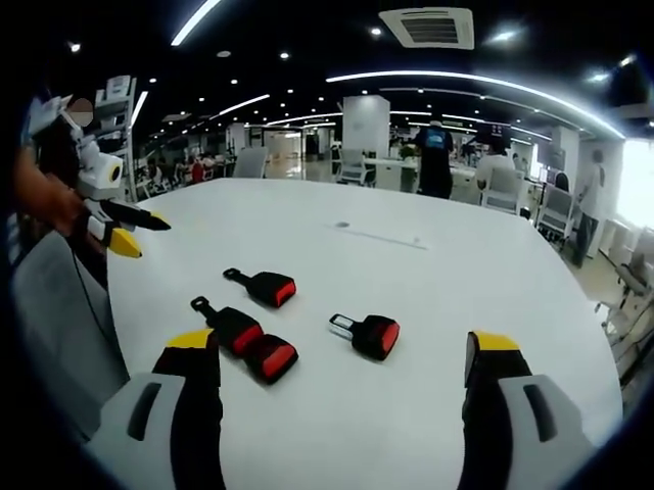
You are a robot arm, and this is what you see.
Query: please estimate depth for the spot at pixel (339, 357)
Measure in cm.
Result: 23.1
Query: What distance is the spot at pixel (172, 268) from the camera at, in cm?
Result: 40.1
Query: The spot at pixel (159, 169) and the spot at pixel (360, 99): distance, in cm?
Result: 555.4
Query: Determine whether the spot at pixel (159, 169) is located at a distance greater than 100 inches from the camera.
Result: yep
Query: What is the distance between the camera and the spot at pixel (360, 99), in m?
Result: 4.636
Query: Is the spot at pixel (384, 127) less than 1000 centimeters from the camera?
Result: yep
